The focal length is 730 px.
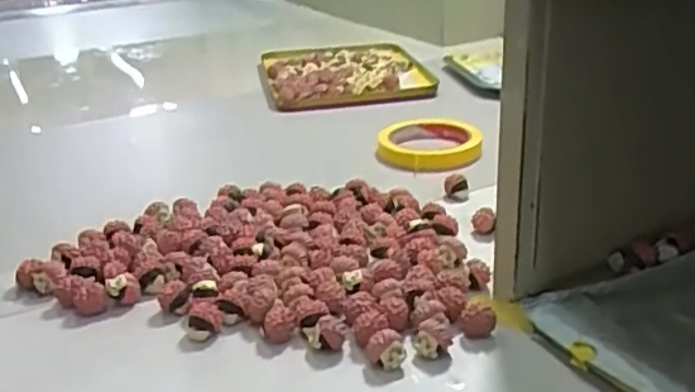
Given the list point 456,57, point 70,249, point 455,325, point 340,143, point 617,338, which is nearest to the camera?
point 617,338

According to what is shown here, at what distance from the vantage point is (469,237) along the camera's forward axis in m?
0.535

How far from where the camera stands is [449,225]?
0.520 meters

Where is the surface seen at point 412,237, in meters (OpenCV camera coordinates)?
(0.045, 0.028, 0.501)

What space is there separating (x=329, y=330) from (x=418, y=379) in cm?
5.6

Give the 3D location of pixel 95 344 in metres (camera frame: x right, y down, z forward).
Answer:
(-0.151, 0.089, 0.438)

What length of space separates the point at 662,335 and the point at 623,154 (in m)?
0.135

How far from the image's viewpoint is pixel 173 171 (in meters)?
0.889

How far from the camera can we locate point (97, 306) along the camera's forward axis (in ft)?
1.498

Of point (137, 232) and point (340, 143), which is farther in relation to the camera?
point (340, 143)

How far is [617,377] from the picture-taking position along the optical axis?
361mm

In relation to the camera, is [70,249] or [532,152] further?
[70,249]

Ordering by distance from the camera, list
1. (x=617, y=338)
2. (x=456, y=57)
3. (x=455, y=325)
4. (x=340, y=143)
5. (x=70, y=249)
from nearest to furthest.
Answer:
1. (x=617, y=338)
2. (x=455, y=325)
3. (x=70, y=249)
4. (x=340, y=143)
5. (x=456, y=57)

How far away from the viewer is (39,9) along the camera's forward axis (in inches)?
63.42

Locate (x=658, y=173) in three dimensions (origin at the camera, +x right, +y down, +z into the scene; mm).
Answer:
(217, -15, 507)

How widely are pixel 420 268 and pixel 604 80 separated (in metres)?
0.162

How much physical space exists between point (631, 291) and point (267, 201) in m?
0.268

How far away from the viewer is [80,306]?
456 millimetres

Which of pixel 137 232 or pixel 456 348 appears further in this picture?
pixel 137 232

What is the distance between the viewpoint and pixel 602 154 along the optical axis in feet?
1.541

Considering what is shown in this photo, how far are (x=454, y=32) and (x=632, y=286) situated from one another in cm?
77.2

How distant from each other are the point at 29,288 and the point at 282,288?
0.578ft

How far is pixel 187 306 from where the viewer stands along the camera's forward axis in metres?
0.439
